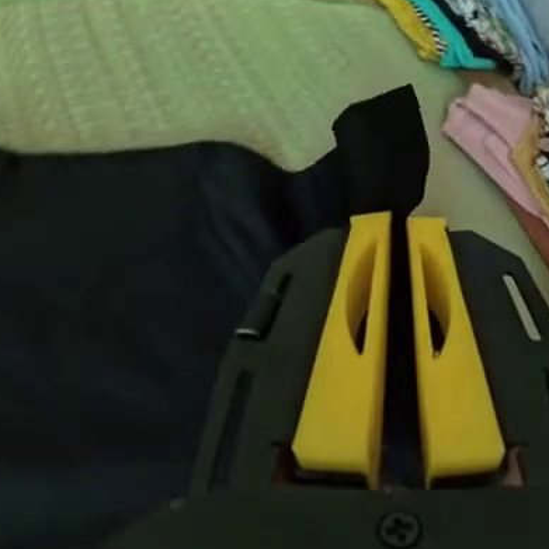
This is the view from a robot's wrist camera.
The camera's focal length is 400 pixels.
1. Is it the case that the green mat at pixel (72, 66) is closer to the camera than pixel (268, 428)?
no
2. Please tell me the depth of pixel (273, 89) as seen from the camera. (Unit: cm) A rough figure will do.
The distance from the camera to pixel (273, 89) is 33cm.
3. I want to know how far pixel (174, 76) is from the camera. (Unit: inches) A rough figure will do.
From the lens, pixel (174, 76) is about 11in away.
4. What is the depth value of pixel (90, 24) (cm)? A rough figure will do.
The distance from the camera to pixel (90, 24) is 26cm.
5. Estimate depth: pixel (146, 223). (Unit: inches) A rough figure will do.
The distance from the camera to pixel (146, 223) is 9in.
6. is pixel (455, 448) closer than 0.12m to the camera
yes
